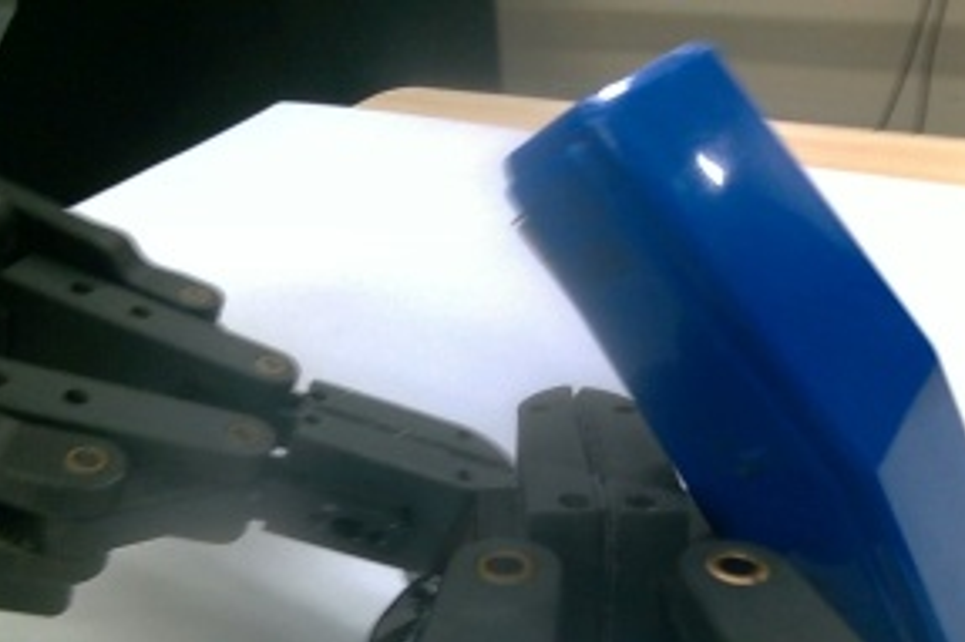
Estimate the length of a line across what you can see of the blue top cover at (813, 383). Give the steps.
Actual span ≈ 2.7 cm
Edge pixels: (680, 469), (912, 320)
Span in the image = √((912 - 680)² + (469 - 320)²) = 276 px
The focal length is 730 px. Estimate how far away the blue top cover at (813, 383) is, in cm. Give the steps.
Depth = focal length · actual span / span in the image = 730 · 2.7 / 276 = 7.1 cm
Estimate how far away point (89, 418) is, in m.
0.100
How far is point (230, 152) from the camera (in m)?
0.415
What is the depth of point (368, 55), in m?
0.939
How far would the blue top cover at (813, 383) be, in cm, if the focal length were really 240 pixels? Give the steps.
Depth = focal length · actual span / span in the image = 240 · 2.7 / 276 = 2.3 cm
